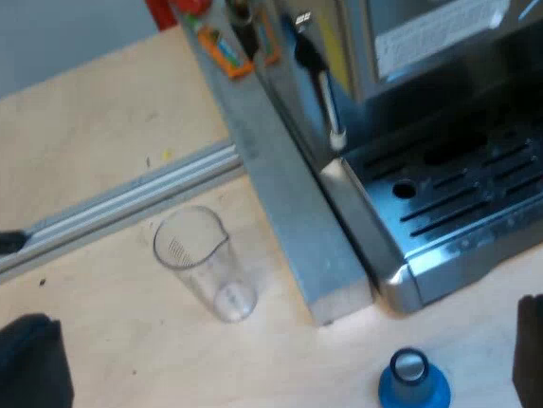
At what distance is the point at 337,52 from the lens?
28.1 cm

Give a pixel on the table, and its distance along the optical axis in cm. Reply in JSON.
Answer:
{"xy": [92, 127], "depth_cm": 67.4}

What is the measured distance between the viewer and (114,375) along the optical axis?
490 mm

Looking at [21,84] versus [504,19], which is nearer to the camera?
[504,19]

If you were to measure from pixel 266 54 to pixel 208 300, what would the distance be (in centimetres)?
26.0

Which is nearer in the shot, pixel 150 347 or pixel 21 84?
pixel 150 347

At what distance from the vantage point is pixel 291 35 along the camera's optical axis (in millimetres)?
397

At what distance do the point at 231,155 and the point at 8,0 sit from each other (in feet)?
2.84

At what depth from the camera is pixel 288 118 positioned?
0.54 m

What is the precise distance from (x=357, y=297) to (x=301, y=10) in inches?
8.90

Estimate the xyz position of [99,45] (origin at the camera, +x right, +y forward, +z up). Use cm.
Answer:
(-38.6, 131.3, 35.6)

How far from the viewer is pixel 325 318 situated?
18.06 inches

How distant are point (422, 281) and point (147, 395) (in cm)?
24.1

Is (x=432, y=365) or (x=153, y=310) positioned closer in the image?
(x=432, y=365)

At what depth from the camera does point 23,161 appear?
0.67m

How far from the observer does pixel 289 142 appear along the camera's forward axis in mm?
520

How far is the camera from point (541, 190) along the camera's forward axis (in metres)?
0.43

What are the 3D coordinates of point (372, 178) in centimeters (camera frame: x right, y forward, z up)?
(8.3, 46.9, 2.1)
